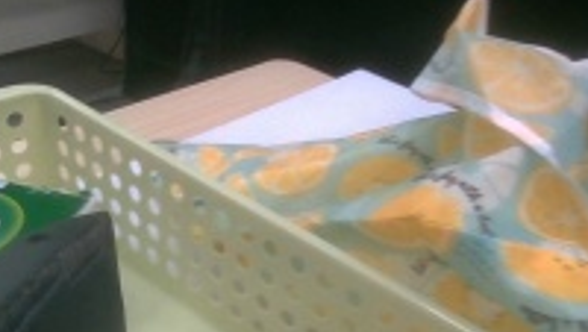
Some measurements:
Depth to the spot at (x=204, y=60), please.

1.460 meters

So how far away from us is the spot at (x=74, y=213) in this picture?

0.276 meters

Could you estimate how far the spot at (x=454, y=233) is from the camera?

0.252 meters

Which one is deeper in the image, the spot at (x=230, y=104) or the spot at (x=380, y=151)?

the spot at (x=230, y=104)

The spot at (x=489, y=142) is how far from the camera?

0.284 meters

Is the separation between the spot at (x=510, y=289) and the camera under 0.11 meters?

no

